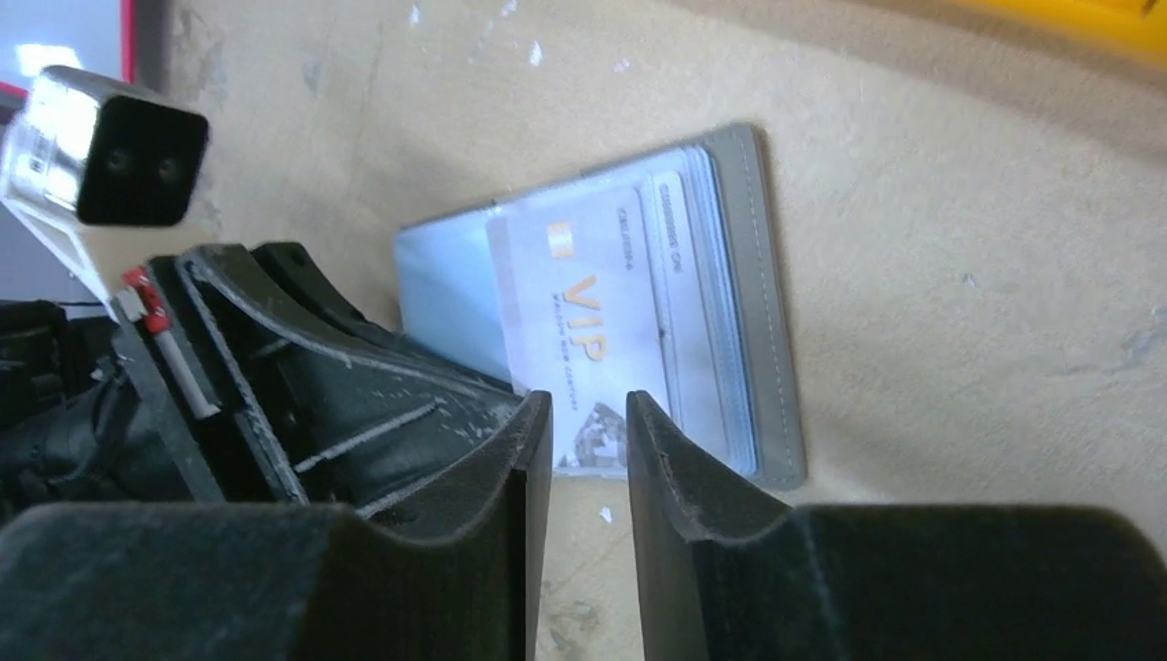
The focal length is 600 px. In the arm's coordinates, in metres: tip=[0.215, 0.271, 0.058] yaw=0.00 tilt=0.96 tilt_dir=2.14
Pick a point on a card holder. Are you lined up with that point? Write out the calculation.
Card holder: at (723, 347)
Going straight down, the gripper lands at: (666, 377)
Error right in the image ~ 0.018 m
Error up in the image ~ 0.010 m
Image right, in the arm's axes = (cos(yaw), sin(yaw)) = (cos(0.00), sin(0.00)) = (1.000, 0.000)
Image up, in the arm's axes = (-sin(yaw), cos(yaw)) = (0.000, 1.000)
Move = error right * image right + error up * image up = 0.018 * (1.000, 0.000) + 0.010 * (0.000, 1.000) = (0.018, 0.010) m
Goal = tip + move = (0.215, 0.271) + (0.018, 0.010) = (0.233, 0.281) m
Length of the move = sqrt(0.018**2 + 0.010**2) = 0.021 m
Lined up (within 0.02 m)? 0.021 >= 0.02, so no
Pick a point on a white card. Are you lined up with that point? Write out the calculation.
White card: at (569, 251)
Going straight down, the gripper lands at: (666, 377)
Error right in the image ~ -0.034 m
Error up in the image ~ 0.037 m
Image right, in the arm's axes = (cos(yaw), sin(yaw)) = (cos(0.00), sin(0.00)) = (1.000, 0.000)
Image up, in the arm's axes = (-sin(yaw), cos(yaw)) = (0.000, 1.000)
Move = error right * image right + error up * image up = -0.034 * (1.000, 0.000) + 0.037 * (0.000, 1.000) = (-0.034, 0.037) m
Goal = tip + move = (0.215, 0.271) + (-0.034, 0.037) = (0.181, 0.308) m
Length of the move = sqrt((-0.034)**2 + 0.037**2) = 0.050 m
Lined up (within 0.02 m)? 0.050 >= 0.02, so no
